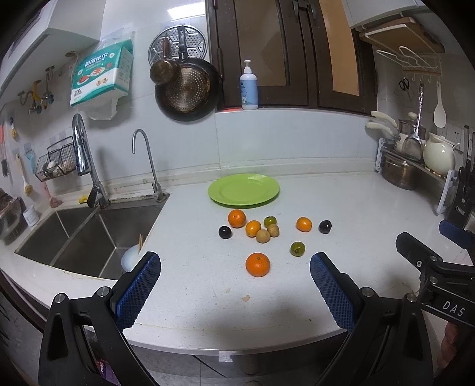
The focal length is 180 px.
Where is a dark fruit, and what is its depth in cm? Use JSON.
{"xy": [325, 225], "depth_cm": 35.9}
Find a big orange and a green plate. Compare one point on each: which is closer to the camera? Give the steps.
Big orange: pixel (258, 264), depth ≈ 28.1 cm
Green plate: pixel (236, 189), depth ≈ 58.5 cm
Comparison: 28.1 < 58.5
Closer to the camera: big orange
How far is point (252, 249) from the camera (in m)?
0.352
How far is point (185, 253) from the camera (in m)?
0.354
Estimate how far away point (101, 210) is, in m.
0.591
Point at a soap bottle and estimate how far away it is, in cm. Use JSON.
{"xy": [249, 101], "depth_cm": 56.1}
